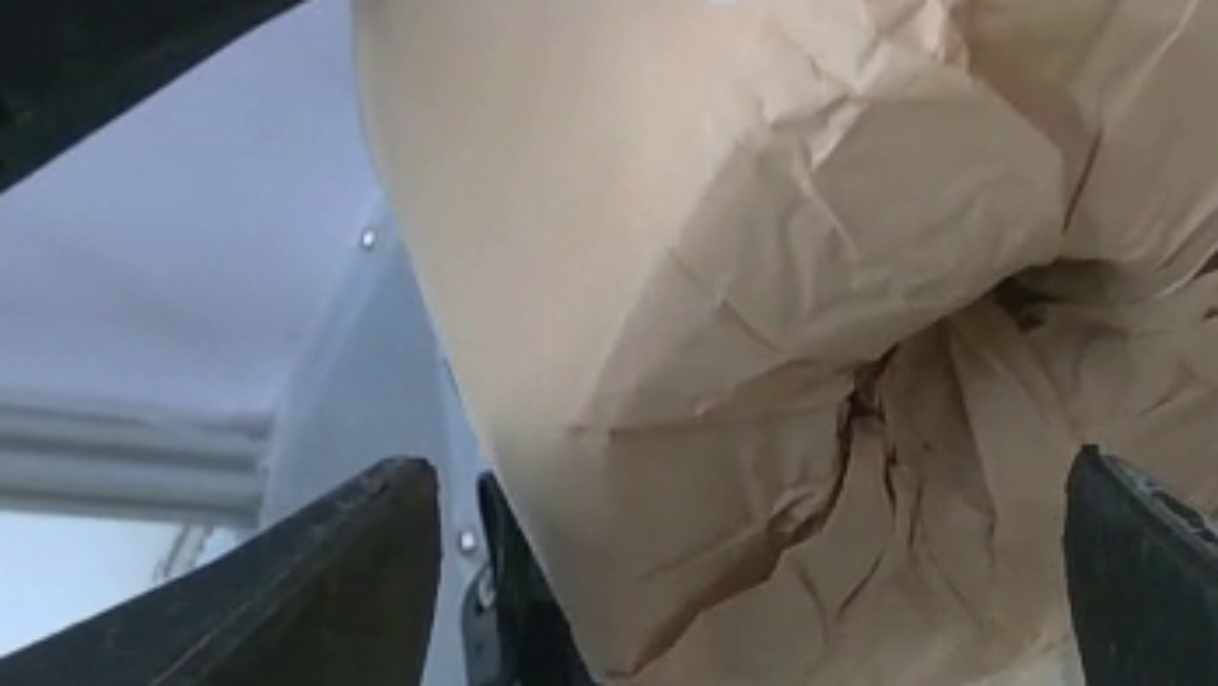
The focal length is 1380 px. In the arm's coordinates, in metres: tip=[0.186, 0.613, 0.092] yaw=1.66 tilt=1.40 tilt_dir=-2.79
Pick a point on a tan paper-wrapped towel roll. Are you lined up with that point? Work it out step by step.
Tan paper-wrapped towel roll: pixel (876, 124)
Spot straight below the gripper: (869, 504)
Gap right in the image ≈ 0.040 m
Gap up in the image ≈ 0.022 m
Image right, in the arm's axes = (cos(yaw), sin(yaw)) = (cos(1.66), sin(1.66)) = (-0.089, 0.996)
Image up, in the arm's axes = (-sin(yaw), cos(yaw)) = (-0.996, -0.089)
Move = gap right · image right + gap up · image up = 0.040 · (-0.089, 0.996) + 0.022 · (-0.996, -0.089) = (-0.025, 0.038) m
New position = tip + move = (0.186, 0.613) + (-0.025, 0.038) = (0.161, 0.651) m
Length of the move = √((-0.025)² + 0.038²) = 0.045 m
Lined up (within 0.02 m)? 0.045 ≥ 0.02, so no
